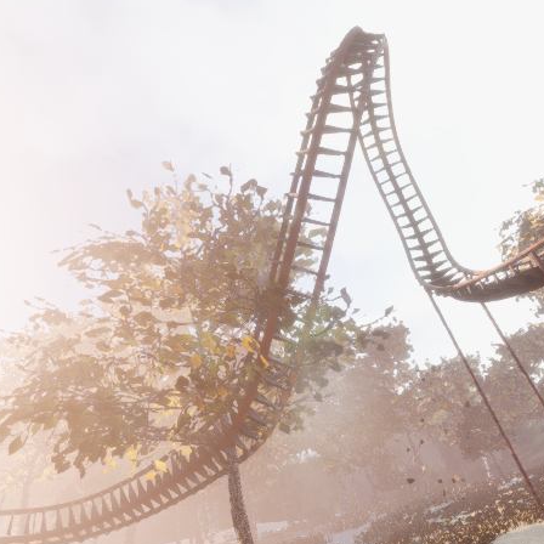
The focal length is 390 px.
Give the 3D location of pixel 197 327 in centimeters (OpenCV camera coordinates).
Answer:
(-383, 279, 2088)

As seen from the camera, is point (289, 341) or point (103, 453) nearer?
point (289, 341)

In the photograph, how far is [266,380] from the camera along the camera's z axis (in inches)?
598

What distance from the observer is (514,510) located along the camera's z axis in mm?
26879

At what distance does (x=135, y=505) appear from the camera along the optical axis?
2218 centimetres

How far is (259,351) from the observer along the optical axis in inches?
562

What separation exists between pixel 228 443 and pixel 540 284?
13895 millimetres

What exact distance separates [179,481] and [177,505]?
70.6 m

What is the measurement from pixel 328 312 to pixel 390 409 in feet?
166

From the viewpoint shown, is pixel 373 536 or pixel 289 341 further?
pixel 373 536

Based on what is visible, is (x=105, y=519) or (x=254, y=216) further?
(x=105, y=519)

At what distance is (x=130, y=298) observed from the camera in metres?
15.0

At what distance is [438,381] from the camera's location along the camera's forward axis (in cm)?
6158

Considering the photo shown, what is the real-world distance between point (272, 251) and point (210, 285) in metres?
7.15

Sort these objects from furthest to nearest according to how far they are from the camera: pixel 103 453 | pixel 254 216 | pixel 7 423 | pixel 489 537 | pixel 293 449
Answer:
1. pixel 293 449
2. pixel 489 537
3. pixel 254 216
4. pixel 103 453
5. pixel 7 423

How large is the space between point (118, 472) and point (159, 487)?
128 feet

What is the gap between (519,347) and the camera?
64.0m

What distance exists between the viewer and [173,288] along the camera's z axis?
14867 millimetres

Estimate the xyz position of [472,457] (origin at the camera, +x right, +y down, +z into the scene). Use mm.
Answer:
(25351, 23042, 49333)

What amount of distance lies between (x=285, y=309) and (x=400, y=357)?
6032 cm

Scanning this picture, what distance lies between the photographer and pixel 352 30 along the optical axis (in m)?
15.6

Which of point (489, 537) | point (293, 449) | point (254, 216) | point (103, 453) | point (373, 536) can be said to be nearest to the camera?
point (103, 453)

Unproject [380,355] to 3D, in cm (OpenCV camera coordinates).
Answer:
(1909, 1423, 6798)
